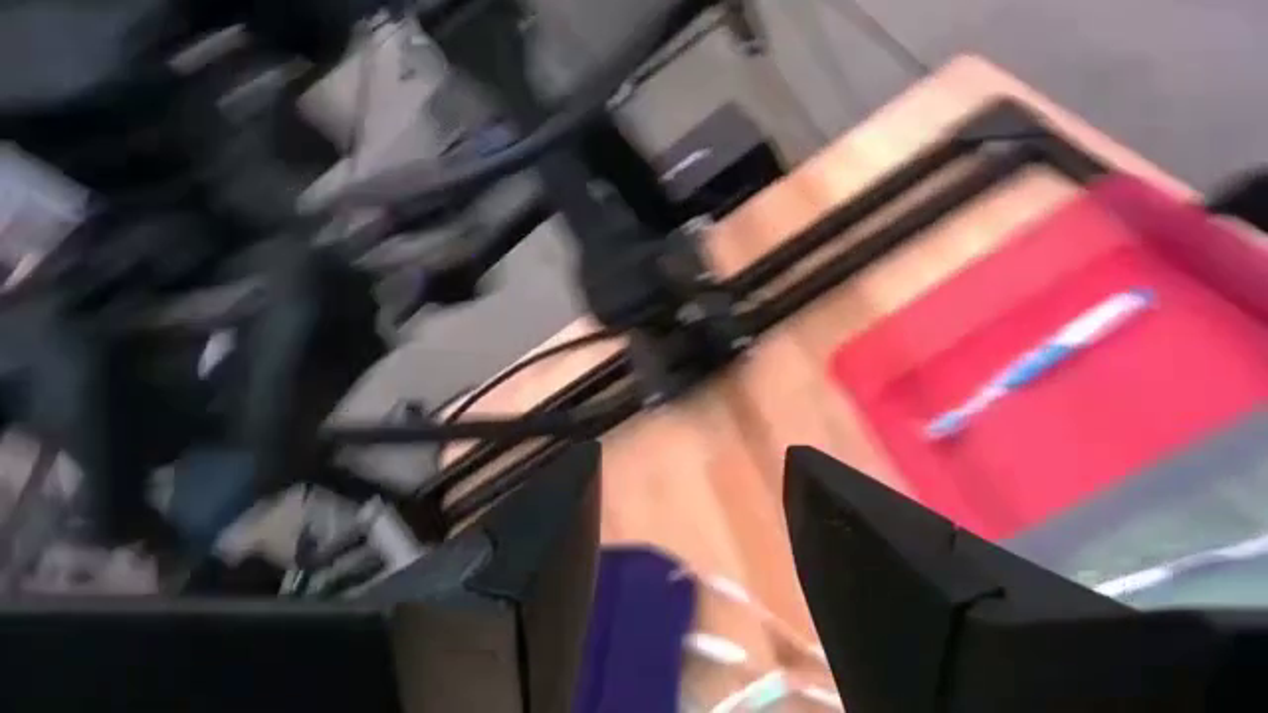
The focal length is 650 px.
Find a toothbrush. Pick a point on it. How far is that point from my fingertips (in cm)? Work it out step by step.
Where the fingertips would meet: pixel (696, 468), depth ~ 10.9 cm
Toothbrush: pixel (1094, 325), depth ~ 47.2 cm
Ahead = object depth - fingertip depth = 47.2 - 10.9 = 36.3 cm
Right of the fingertips ~ 33.0 cm
Down from the fingertips ~ -4.3 cm
Total distance = sqrt(ahead**2 + right**2 + down**2) = sqrt(36.3**2 + 33.0**2 + (-4.3)**2) = 49.2 cm
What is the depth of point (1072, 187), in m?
0.539
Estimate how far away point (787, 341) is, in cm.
62.6
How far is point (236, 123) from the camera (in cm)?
21.5
